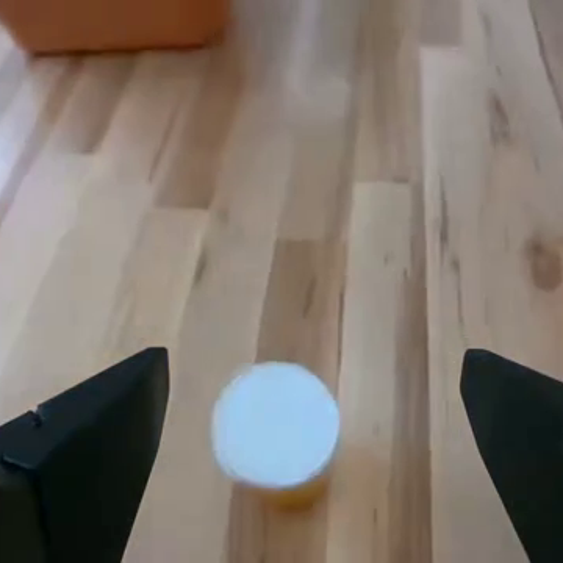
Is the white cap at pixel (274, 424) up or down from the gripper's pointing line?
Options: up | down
down
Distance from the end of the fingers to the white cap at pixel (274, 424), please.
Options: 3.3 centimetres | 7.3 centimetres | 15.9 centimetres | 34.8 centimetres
7.3 centimetres
